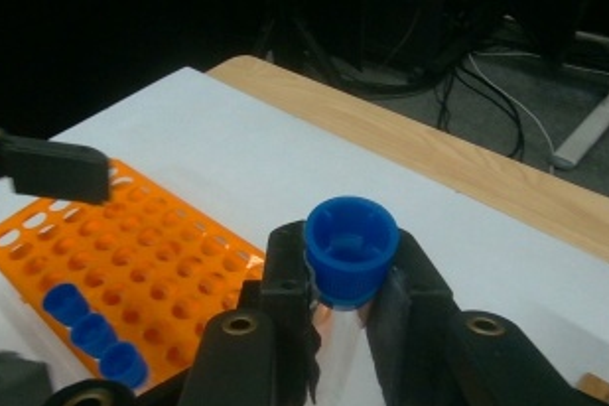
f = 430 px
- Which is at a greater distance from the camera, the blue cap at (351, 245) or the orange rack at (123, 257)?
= orange rack
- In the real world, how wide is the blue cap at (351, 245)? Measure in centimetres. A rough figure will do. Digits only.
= 2
